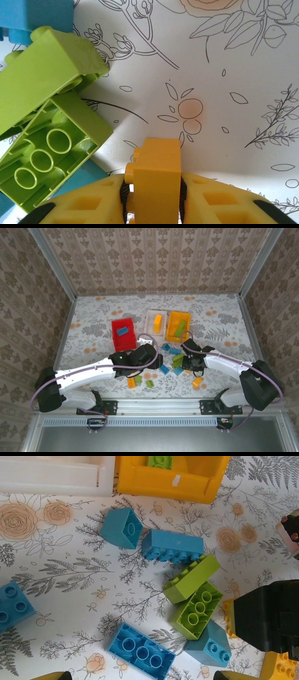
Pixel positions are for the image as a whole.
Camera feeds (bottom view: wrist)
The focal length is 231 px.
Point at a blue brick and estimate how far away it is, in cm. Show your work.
Pixel: (141, 652)
Edge pixels: (133, 665), (150, 638)
Size in the image = sqrt((150 - 133)^2 + (665 - 638)^2) = 32 px
Physical size: about 3.1 cm
Distance from the camera = focal length * physical size / size in the image = 231 * 3.1 / 32 = 22.4 cm
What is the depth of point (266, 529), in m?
0.343
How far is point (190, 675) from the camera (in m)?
0.258
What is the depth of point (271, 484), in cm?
36.8
